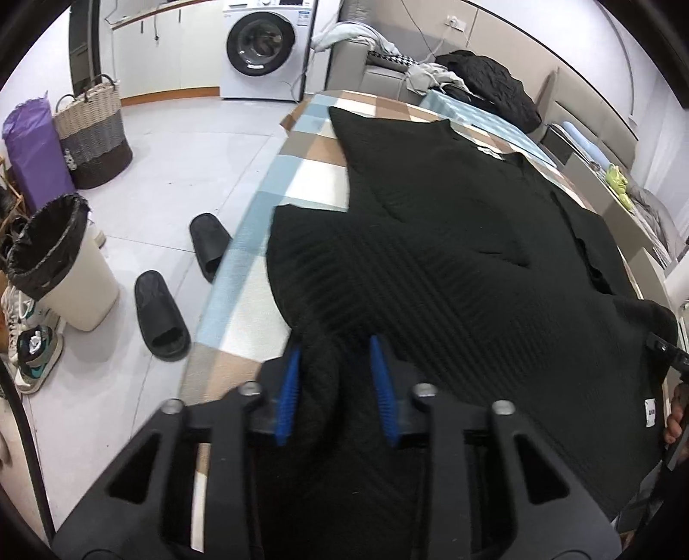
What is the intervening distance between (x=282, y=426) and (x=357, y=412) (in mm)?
47

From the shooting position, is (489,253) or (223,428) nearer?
(223,428)

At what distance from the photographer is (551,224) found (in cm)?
24.3

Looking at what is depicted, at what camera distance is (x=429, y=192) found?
216 mm

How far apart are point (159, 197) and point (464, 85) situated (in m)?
1.66

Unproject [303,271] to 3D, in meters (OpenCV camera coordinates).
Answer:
(-0.016, 0.000, 0.131)

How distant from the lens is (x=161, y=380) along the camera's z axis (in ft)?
1.51

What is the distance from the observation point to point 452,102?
101.3 centimetres

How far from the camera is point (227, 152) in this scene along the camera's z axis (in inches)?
41.45

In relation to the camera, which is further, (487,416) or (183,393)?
(183,393)

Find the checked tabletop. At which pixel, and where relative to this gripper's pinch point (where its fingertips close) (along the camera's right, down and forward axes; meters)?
(297, 172), offset (-0.032, -0.117, 0.081)

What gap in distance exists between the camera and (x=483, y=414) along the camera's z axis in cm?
6.4

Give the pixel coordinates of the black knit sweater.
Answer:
[451,241]

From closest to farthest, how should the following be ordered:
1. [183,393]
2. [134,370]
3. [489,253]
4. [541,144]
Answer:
[183,393], [489,253], [134,370], [541,144]

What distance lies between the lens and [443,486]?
0.04 m

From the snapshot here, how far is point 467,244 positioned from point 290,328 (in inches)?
5.69

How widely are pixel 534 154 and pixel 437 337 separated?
1218mm

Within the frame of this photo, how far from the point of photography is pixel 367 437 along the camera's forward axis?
0.317 ft

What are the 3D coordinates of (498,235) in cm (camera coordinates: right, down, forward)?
(14.4, -3.1, 20.2)
